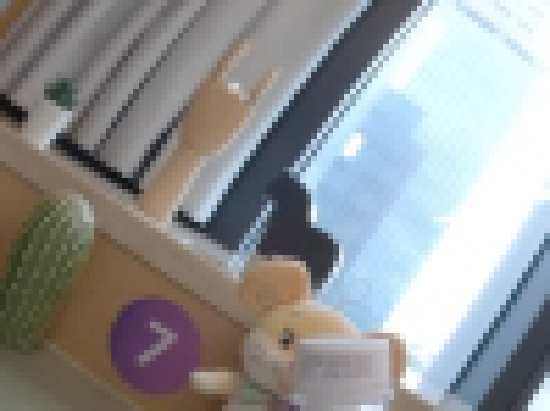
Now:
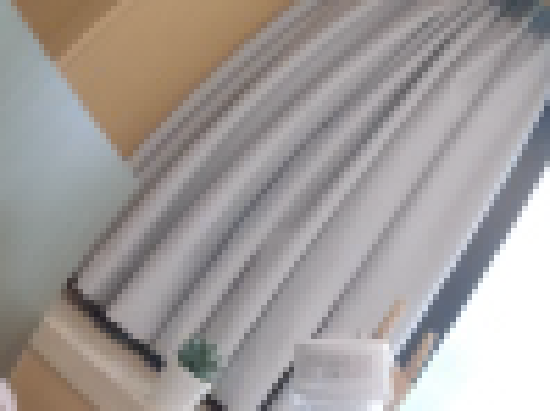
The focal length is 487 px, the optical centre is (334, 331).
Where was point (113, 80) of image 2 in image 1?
out of view
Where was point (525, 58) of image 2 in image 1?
out of view
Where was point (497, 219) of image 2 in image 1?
[392, 11]
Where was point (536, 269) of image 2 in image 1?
[441, 63]
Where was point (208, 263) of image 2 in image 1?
[99, 49]
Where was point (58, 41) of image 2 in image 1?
out of view
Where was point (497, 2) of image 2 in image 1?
out of view
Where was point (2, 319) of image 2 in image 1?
out of view
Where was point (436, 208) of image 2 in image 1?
out of view
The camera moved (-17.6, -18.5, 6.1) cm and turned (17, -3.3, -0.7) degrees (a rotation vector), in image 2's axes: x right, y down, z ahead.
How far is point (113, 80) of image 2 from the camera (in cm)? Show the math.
Same point in image 1: out of view, so can't triangulate
Depth ≈ 70.3 cm
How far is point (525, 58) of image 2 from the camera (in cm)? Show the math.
Same point in image 1: out of view, so can't triangulate
Depth ≈ 101.8 cm
